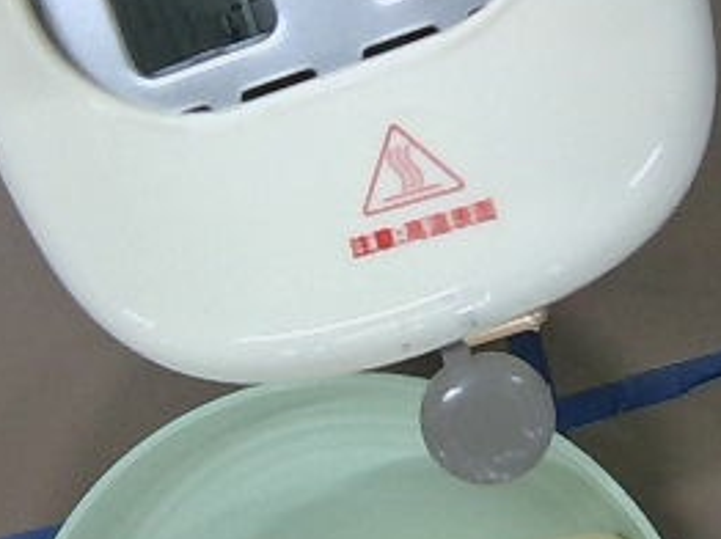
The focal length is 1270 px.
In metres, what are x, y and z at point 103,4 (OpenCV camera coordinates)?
(-0.043, -0.045, 0.222)

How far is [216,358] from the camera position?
226mm

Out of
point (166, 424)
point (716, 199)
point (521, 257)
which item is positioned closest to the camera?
point (521, 257)

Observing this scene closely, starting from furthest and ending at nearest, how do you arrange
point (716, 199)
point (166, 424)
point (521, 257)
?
point (166, 424), point (716, 199), point (521, 257)

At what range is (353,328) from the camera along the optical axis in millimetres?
220

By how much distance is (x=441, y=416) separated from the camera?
232 mm

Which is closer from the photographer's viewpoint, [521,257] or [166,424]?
[521,257]

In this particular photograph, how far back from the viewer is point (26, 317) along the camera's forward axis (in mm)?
390

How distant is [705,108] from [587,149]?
23 mm

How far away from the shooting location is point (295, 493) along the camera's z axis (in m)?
0.377

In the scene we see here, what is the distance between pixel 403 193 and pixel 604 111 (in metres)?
0.036

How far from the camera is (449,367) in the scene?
231 mm

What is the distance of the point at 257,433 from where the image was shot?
37.0cm

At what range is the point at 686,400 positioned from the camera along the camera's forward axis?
36.4 centimetres

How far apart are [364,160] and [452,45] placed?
2.4cm

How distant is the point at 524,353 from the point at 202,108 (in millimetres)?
170

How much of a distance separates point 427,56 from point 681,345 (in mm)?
182

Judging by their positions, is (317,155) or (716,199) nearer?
(317,155)

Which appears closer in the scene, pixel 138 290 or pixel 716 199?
pixel 138 290

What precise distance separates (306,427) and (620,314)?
0.096 m

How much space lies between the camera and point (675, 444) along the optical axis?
1.202 feet

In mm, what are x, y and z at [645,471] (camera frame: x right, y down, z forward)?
(83, 60, 368)

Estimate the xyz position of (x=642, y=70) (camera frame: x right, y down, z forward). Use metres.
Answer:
(0.047, -0.033, 0.208)
